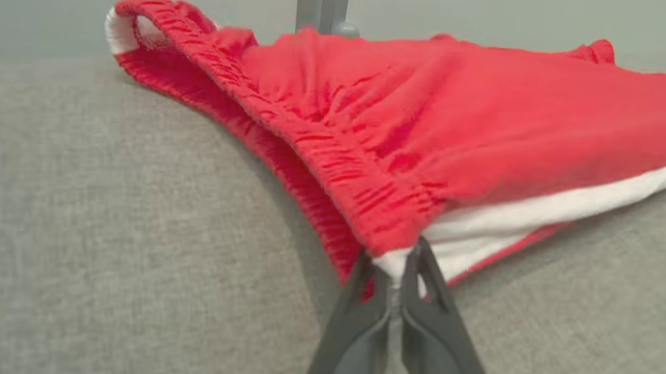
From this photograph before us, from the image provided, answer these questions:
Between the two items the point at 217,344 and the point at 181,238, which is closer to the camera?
the point at 217,344

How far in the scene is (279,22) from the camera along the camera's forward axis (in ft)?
1.79

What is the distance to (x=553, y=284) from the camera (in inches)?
5.64

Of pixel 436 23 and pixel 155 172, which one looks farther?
pixel 436 23

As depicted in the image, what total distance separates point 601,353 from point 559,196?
54 millimetres

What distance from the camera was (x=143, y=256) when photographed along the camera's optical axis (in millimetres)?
135

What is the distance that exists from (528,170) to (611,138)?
0.175ft

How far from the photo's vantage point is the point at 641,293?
14.5cm

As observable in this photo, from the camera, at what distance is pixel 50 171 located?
0.16m

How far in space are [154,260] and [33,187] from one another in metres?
0.05

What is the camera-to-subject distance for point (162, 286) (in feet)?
0.42

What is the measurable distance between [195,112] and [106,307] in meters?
0.10

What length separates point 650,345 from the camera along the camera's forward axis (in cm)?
12.9

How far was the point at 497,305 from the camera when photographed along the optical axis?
134 mm

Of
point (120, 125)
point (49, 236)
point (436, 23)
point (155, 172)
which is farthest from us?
point (436, 23)

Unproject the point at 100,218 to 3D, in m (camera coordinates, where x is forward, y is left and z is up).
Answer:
(0.144, 0.072, -0.010)

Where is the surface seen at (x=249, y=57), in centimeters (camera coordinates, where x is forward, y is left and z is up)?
(19.3, 3.4, 5.4)
